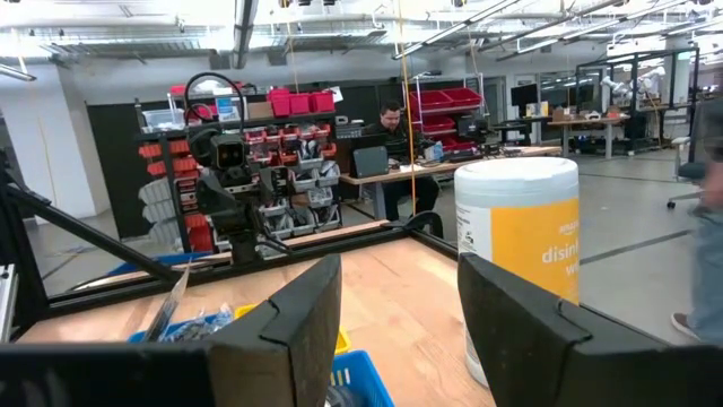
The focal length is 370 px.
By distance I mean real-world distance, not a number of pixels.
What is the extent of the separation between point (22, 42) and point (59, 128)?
3.252ft

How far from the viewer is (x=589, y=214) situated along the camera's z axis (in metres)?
3.53

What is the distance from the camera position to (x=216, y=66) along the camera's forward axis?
16.451ft

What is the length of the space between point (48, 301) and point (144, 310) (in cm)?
18.5

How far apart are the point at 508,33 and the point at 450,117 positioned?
58.94 inches

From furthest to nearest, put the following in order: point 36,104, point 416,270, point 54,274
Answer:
point 36,104
point 54,274
point 416,270

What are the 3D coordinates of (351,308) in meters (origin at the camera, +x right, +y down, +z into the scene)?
(-0.017, 0.156, 0.549)

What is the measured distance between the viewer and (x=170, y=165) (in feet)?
8.26

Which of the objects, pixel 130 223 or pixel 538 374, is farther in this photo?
pixel 130 223

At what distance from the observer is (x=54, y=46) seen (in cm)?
431.1

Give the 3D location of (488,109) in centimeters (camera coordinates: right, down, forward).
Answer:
(183.2, -138.7, 531.6)

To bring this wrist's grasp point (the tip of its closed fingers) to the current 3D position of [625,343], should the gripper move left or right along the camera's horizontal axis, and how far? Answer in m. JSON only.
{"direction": "right", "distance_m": 0.030}

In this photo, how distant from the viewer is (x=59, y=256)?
141.03 inches

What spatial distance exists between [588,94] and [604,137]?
726 millimetres

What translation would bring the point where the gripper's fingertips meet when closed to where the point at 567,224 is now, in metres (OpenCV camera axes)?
(0.158, -0.002, 0.190)

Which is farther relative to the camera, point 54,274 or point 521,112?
point 521,112

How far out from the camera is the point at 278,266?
752 millimetres

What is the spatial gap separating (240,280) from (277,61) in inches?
195.05

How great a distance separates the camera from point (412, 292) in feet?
1.89

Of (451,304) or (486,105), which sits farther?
(486,105)

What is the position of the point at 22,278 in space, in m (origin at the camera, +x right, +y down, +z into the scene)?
(-0.569, 0.124, 0.602)

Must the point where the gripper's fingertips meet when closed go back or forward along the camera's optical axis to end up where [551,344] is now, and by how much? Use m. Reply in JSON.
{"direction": "back", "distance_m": 0.048}

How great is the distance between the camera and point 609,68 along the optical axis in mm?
5074

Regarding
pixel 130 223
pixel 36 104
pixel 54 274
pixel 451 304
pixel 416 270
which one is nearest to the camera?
pixel 451 304

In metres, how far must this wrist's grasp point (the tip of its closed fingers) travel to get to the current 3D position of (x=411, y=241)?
0.72

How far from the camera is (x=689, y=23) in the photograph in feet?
16.17

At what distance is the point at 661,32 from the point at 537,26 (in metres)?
1.67
